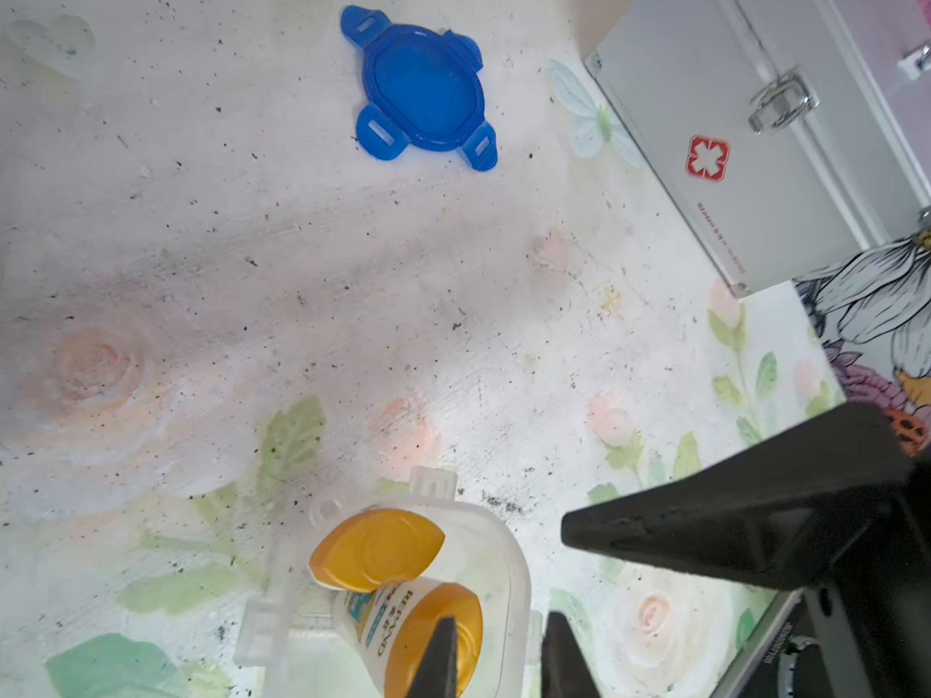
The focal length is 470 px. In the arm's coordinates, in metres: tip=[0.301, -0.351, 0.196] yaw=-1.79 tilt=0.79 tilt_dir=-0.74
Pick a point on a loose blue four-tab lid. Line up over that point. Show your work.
Loose blue four-tab lid: pixel (418, 89)
Where the gripper would land: (505, 644)
Gap right in the image: about 0.029 m (measured in the arm's xy plane; from this camera angle, the point appears left of the landing spot)
Gap up in the image: about 0.279 m
Image right, in the arm's axes = (cos(yaw), sin(yaw)) = (cos(-1.79), sin(-1.79)) = (-0.217, -0.976)
Image up, in the arm's axes = (-sin(yaw), cos(yaw)) = (0.976, -0.217)
Move = gap right * image right + gap up * image up = 0.029 * (-0.217, -0.976) + 0.279 * (0.976, -0.217) = (0.266, -0.089) m
Goal = tip + move = (0.301, -0.351) + (0.266, -0.089) = (0.567, -0.440) m
Distance to move = sqrt(0.266^2 + (-0.089)^2) = 0.280 m
Lined up before the move (within 0.02 m)? 0.280 >= 0.02, so no
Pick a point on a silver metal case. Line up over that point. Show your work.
Silver metal case: pixel (765, 152)
Where the gripper would land: (505, 644)
Gap right in the image: about 0.284 m
Gap up in the image: about 0.262 m
Image right, in the arm's axes = (cos(yaw), sin(yaw)) = (cos(-1.79), sin(-1.79)) = (-0.217, -0.976)
Image up, in the arm's axes = (-sin(yaw), cos(yaw)) = (0.976, -0.217)
Move = gap right * image right + gap up * image up = 0.284 * (-0.217, -0.976) + 0.262 * (0.976, -0.217) = (0.194, -0.334) m
Goal = tip + move = (0.301, -0.351) + (0.194, -0.334) = (0.495, -0.685) m
Distance to move = sqrt(0.194^2 + (-0.334)^2) = 0.386 m
Lined up before the move (within 0.02 m)? 0.386 >= 0.02, so no
